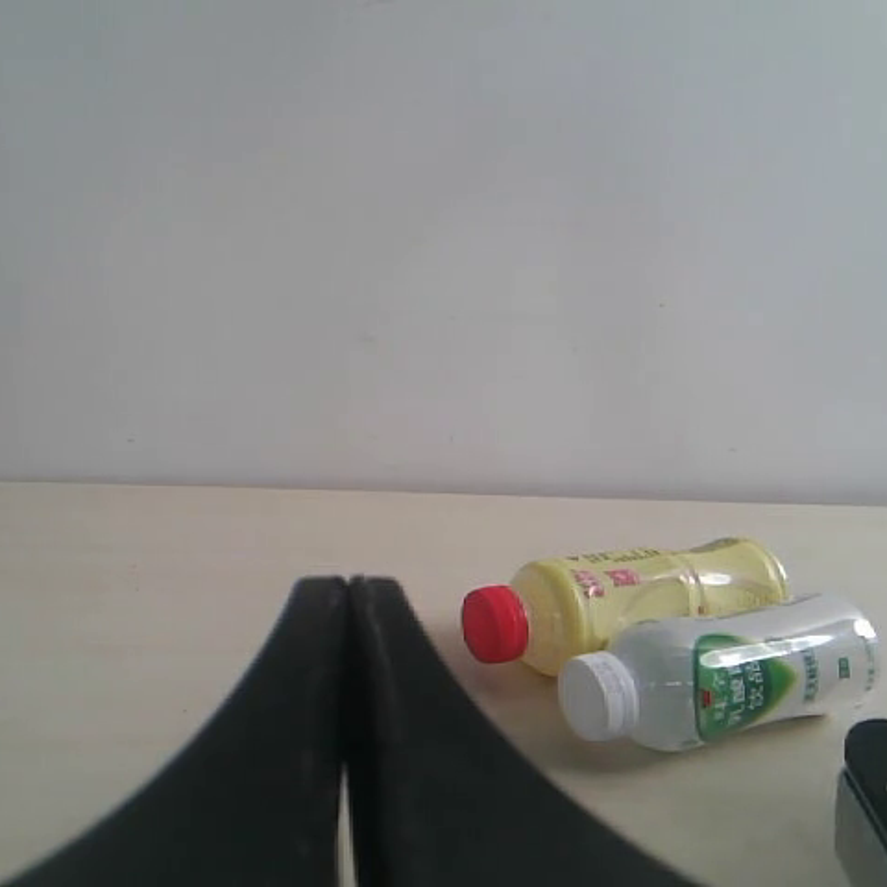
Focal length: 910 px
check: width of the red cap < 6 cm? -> yes
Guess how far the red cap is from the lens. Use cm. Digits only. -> 49.1
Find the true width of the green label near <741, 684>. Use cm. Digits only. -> 4.1
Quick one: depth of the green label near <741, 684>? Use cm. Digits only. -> 44.6
